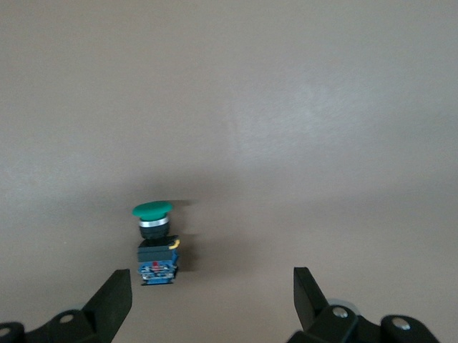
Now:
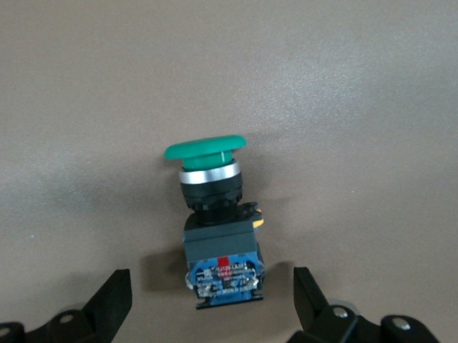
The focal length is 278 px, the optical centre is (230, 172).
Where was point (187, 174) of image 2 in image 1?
[142, 222]
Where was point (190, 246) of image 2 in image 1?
[140, 255]
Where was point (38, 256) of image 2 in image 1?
[66, 252]
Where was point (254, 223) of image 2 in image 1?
[171, 247]
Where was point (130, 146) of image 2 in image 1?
[119, 201]
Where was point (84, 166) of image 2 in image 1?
[95, 209]
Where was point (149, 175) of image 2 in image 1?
[127, 216]
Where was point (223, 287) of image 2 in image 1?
[154, 276]
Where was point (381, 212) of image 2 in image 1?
[245, 246]
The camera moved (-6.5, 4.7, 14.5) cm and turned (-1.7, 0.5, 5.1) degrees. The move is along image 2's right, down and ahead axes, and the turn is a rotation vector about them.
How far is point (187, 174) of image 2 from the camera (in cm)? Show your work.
Match in image 1: (142, 222)
Lens distortion: small
With the camera's turn undone = (142, 222) rotated by (1.7, -0.5, -5.1) degrees = (144, 221)
Disparity in y = 221 - 174 = 47 px
Pixels from centre = 221 - 172 = 49 px
Depth = (focal length * move down - pixels from centre * move ahead) / disparity = (278 * 4.7 - 49 * 14.5) / 47 = (1306.6 - 710.5) / 47 = 596.1 / 47 = 12.7 cm
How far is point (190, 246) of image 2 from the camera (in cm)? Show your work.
Match in image 1: (140, 255)
Lens distortion: small
With the camera's turn undone = (140, 255) rotated by (1.7, -0.5, -5.1) degrees = (145, 254)
Disparity in x = 145 - 190 = -45 px
Pixels from centre = 145 - 230 = -85 px
Depth = (focal length * move right - pixels from centre * move ahead) / disparity = (278 * (-6.5) - (-85) * 14.5) / (-45) = (-1807 - (-1232.5)) / (-45) = -574.5 / (-45) = 12.8 cm
